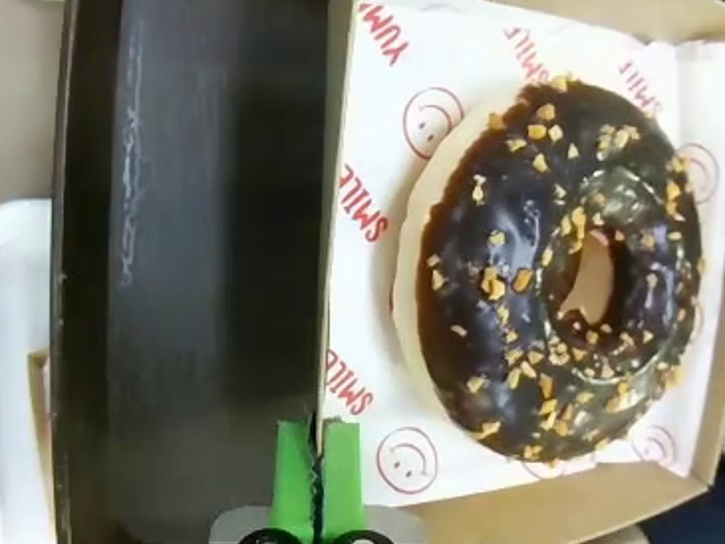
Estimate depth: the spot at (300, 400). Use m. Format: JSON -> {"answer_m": 0.225}
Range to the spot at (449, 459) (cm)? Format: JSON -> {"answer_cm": 20.3}
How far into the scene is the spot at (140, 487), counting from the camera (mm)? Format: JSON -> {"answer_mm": 198}
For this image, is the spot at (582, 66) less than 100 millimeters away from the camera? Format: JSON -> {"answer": false}
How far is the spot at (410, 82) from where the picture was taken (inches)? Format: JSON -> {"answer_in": 7.2}
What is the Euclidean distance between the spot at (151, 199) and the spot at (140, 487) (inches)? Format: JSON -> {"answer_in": 3.3}
